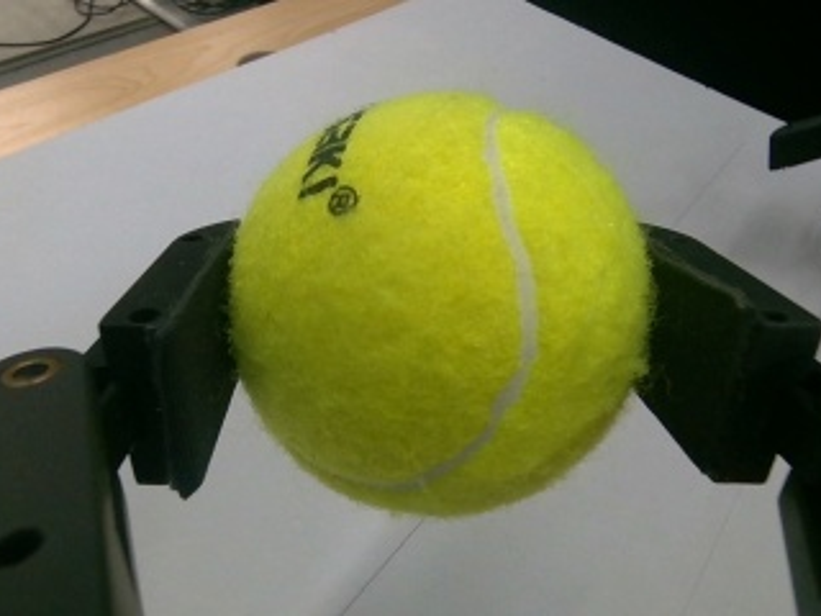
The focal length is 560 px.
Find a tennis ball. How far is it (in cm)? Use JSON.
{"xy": [440, 270], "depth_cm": 7.3}
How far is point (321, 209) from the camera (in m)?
0.079
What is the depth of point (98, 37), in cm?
166.5
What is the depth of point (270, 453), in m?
0.222
